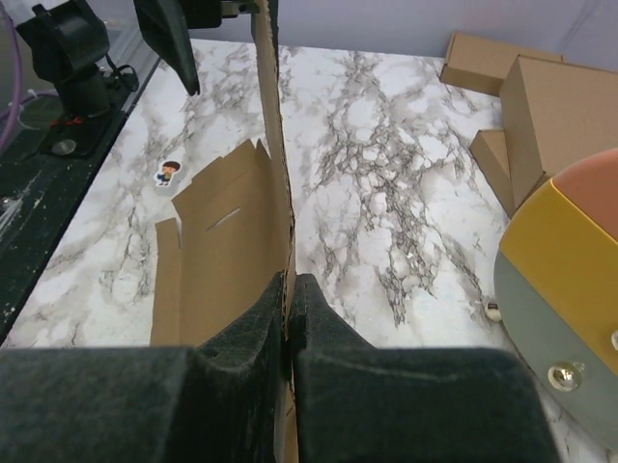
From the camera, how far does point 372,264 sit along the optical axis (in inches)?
16.84

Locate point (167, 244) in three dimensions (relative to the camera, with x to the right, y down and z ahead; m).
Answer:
(-0.161, 0.013, 0.426)

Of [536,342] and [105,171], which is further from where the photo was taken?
[105,171]

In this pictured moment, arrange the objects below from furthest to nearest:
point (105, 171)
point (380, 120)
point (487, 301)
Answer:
point (380, 120), point (105, 171), point (487, 301)

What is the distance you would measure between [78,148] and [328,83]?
0.394 metres

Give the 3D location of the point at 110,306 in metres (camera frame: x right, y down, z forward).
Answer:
(-0.203, 0.074, 0.382)

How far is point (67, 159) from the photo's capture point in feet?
1.647

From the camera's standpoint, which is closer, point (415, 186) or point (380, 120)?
point (415, 186)

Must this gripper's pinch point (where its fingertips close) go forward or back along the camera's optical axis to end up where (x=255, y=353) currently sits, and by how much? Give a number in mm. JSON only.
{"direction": "back", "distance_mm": 77}

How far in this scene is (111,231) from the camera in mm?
438

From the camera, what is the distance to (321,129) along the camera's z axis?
568 millimetres

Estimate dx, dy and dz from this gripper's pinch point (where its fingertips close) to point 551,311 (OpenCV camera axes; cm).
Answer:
(19.9, 4.4, 15.0)

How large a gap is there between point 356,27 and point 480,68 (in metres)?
0.245

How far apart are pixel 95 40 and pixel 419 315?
1.685 feet

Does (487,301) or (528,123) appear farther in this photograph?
(528,123)

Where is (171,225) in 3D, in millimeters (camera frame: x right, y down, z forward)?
(-163, -9, 443)

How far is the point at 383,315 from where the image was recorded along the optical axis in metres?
0.391

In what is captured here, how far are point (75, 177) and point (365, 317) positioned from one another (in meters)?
0.406

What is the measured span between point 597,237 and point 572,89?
35.4 cm

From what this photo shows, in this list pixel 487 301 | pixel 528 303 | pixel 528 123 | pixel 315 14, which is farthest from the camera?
pixel 315 14

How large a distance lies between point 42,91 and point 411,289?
24.45 inches

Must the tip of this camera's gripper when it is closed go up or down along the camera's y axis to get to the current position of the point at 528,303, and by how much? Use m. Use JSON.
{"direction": "down", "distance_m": 0.041}

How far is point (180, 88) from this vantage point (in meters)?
0.615

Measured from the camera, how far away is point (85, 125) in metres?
0.533

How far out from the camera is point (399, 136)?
568 mm

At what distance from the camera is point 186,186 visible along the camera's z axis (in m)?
0.475

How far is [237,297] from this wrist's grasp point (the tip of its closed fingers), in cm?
24.9
